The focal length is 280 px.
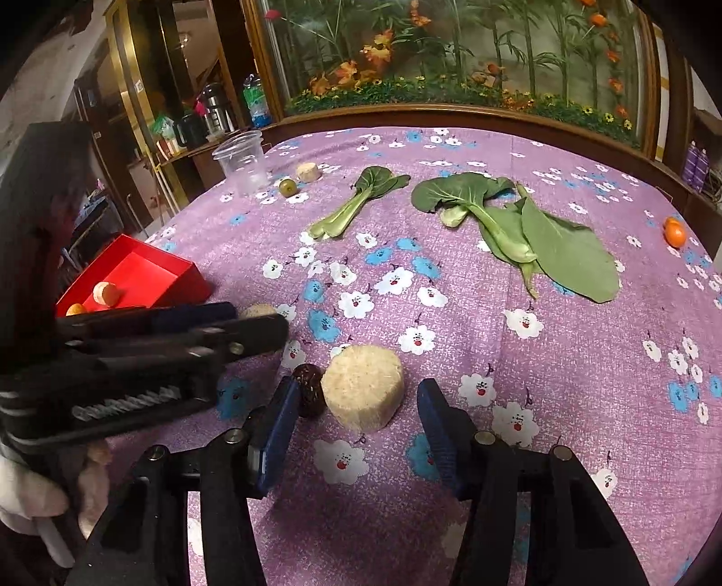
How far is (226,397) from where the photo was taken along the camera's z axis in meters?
0.14

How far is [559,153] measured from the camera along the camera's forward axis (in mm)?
344

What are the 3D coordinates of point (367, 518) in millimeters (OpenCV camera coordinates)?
(4, 89, 94)

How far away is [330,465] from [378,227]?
19.0 centimetres

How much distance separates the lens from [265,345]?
13.0 cm

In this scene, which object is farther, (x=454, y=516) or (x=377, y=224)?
(x=377, y=224)

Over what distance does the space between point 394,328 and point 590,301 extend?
147mm

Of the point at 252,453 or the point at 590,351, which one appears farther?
the point at 590,351

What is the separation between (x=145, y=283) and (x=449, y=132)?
52.4 cm

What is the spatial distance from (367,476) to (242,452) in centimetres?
6.3

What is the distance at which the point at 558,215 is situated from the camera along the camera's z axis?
0.719 ft

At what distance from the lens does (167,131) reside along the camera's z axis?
3.923ft

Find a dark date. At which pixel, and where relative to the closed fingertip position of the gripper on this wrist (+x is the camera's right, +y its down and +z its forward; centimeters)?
(309, 390), offset (-2.4, 0.2, -0.1)

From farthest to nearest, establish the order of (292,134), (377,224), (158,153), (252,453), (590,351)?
(158,153)
(292,134)
(377,224)
(590,351)
(252,453)

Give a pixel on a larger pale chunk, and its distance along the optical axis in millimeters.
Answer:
[363, 390], 109 millimeters

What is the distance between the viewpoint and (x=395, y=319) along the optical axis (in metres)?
0.16

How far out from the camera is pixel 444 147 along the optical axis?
38.0 cm

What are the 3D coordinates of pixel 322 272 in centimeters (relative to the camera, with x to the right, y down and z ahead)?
(-2.5, -2.8, 20.2)

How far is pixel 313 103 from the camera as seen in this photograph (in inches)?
41.52
